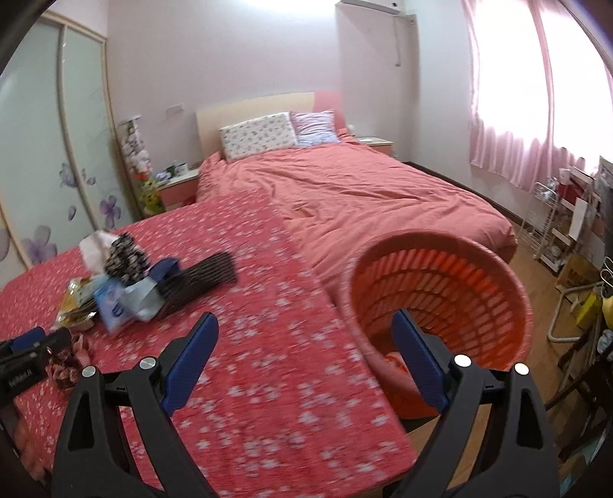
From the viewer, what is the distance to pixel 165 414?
47 millimetres

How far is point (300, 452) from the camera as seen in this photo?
0.123m

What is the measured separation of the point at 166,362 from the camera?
0.068 m

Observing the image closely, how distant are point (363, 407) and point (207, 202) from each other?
507mm

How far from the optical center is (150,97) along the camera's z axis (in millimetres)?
1498

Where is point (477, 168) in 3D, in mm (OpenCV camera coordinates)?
(1797, -853, 1896)

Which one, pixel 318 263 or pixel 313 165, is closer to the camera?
pixel 318 263

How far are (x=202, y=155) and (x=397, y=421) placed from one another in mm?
2397

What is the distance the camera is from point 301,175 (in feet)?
4.521

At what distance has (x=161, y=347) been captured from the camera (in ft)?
0.660

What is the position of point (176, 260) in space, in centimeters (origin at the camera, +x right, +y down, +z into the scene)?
(-16.7, 1.4, 27.3)

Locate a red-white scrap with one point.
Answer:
[395, 361]

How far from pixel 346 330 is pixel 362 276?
0.126 metres

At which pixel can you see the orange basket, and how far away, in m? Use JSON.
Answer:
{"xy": [440, 291], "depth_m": 0.377}

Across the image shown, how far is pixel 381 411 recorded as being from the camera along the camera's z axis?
14.4 centimetres

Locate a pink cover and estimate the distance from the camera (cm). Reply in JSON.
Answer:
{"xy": [364, 195], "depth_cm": 108.2}

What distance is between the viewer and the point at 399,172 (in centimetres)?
132.6

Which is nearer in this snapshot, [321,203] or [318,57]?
[321,203]

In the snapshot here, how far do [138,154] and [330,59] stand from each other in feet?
6.921
